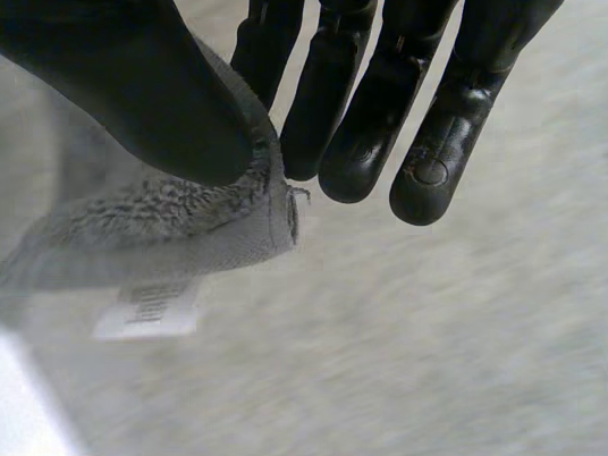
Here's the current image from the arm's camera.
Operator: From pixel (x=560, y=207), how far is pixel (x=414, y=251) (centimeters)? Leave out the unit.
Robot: 20.8
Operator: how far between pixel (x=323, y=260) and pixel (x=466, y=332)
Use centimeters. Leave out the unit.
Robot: 21.8
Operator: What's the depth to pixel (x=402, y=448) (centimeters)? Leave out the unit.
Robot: 61.9
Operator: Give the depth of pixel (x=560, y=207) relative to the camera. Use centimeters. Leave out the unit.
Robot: 61.9
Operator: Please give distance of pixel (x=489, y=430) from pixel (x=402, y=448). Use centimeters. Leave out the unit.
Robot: 12.2
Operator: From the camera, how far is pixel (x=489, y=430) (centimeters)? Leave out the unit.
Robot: 62.6
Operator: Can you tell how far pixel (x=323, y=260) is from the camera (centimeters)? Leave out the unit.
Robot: 60.8
